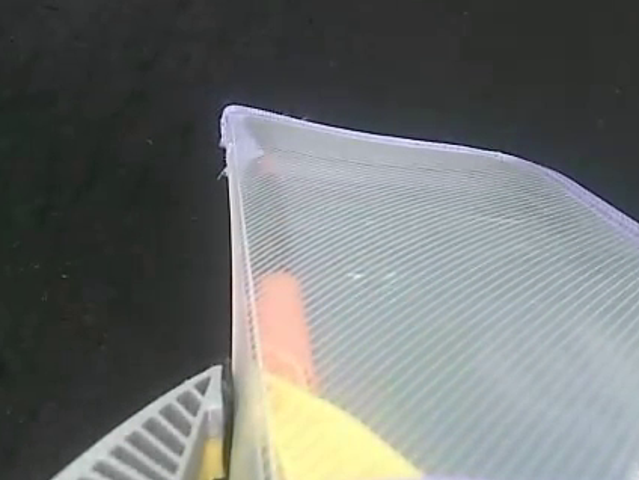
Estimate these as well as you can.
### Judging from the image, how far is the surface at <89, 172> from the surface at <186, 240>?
4.2 centimetres.

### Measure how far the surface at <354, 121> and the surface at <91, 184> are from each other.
10.3 centimetres.

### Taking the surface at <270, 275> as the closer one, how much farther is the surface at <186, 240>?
3.7 centimetres.

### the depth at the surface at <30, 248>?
24.0 centimetres.

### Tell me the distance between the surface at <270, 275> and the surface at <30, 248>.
9.0 centimetres.

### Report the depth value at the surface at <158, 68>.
25.6 centimetres.

